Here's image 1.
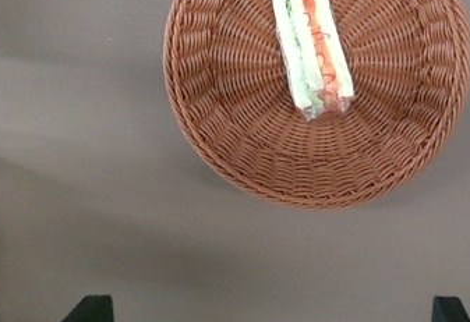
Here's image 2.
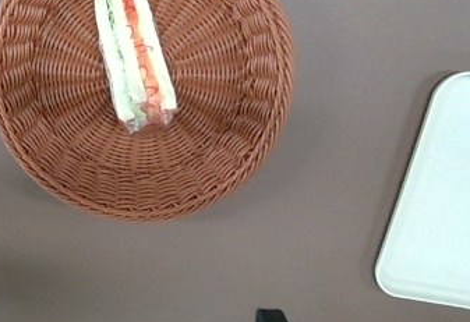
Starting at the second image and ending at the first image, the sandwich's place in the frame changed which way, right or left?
right
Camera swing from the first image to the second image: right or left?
right
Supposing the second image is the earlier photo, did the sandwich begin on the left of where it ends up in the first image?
yes
